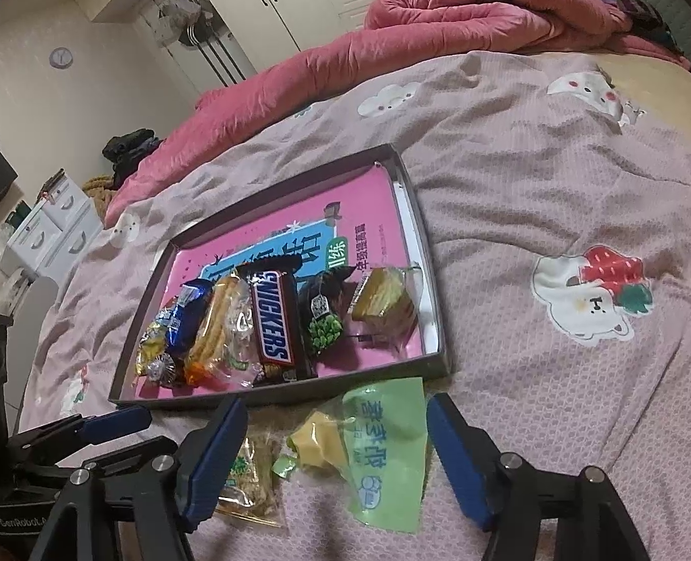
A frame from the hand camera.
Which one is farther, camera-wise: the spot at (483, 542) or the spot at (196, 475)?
spot at (483, 542)
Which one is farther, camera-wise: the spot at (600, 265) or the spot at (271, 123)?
spot at (271, 123)
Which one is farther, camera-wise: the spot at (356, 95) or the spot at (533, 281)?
spot at (356, 95)
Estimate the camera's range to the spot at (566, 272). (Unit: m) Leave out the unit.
0.170
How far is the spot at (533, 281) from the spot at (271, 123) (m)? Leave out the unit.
0.650
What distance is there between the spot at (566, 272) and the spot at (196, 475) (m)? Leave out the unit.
0.222
